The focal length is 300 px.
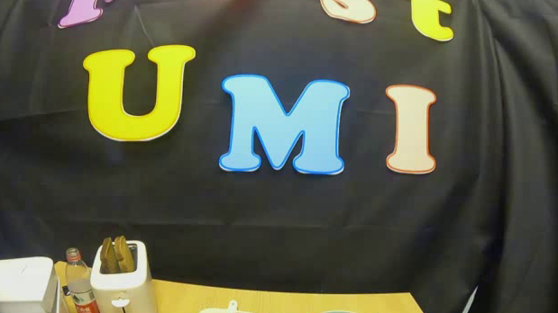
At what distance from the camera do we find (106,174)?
0.718m

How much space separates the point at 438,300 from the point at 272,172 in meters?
0.743

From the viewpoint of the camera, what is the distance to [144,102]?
0.721 m

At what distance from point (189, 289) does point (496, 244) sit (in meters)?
0.950

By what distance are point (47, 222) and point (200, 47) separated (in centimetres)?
75.6

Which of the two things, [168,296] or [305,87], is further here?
[305,87]

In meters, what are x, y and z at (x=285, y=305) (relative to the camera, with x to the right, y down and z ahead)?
(0.021, 0.418, 0.639)

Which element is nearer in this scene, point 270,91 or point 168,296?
point 168,296

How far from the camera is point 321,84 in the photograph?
0.798 m

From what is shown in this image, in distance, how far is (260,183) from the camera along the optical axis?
2.590ft

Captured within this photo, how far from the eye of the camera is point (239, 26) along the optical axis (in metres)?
0.752

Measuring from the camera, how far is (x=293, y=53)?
2.570 ft

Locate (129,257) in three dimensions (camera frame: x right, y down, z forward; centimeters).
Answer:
(-31.1, 22.7, 51.1)

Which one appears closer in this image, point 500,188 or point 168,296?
point 168,296

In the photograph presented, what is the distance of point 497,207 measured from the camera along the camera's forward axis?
735 mm

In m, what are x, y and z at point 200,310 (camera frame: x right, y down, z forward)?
(-0.185, 0.408, 0.579)

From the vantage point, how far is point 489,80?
811 mm

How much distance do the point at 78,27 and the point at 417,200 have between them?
1.214 m

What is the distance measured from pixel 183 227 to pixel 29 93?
2.340 ft

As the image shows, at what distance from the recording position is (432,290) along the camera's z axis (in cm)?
77.5

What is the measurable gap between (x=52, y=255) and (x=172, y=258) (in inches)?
16.88
